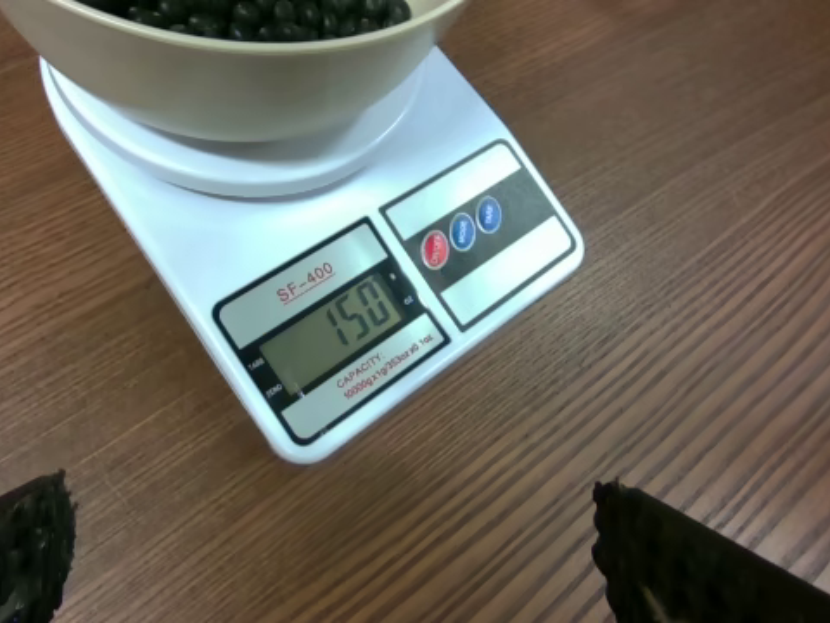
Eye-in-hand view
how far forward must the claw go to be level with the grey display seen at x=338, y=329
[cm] roughly 10.3 cm
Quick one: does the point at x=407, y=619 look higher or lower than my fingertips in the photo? lower
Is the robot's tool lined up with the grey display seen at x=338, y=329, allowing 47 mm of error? yes
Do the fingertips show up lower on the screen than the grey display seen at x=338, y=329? yes
